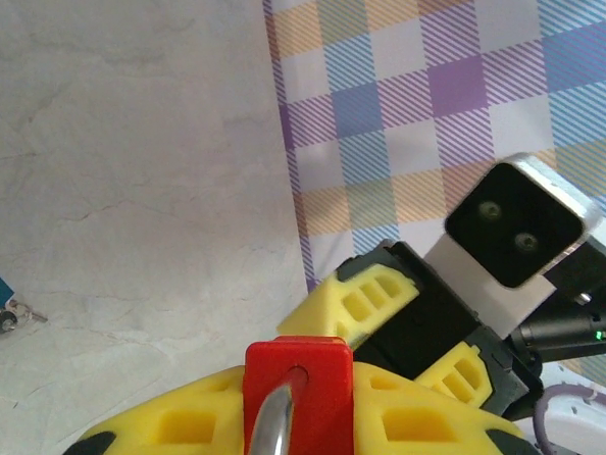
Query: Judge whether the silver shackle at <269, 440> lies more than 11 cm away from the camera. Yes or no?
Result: no
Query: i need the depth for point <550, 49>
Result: It's roughly 64.5 cm from the lens.
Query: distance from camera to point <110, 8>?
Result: Point <110, 8> sits about 34.5 cm away.
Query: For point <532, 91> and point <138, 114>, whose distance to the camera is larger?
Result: Probably point <532, 91>.
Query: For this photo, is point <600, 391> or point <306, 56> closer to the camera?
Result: point <600, 391>
